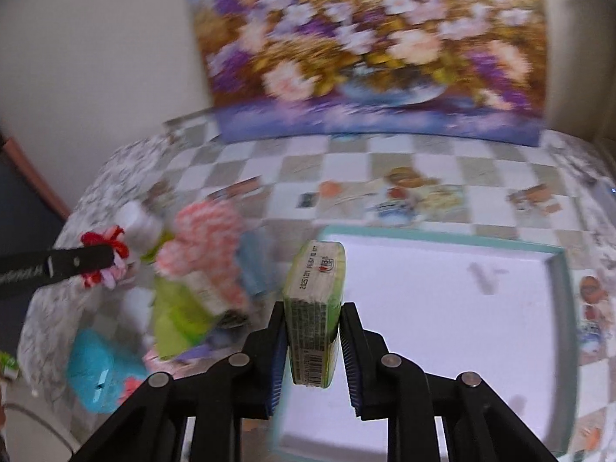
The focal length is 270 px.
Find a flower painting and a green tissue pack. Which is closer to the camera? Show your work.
Flower painting: at (319, 31), depth ≈ 31.2 cm
Green tissue pack: at (312, 292), depth ≈ 9.5 cm
Comparison: 9.5 < 31.2
Closer: green tissue pack
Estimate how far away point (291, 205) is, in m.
0.354
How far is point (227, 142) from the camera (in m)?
0.473
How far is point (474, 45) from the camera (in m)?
0.263
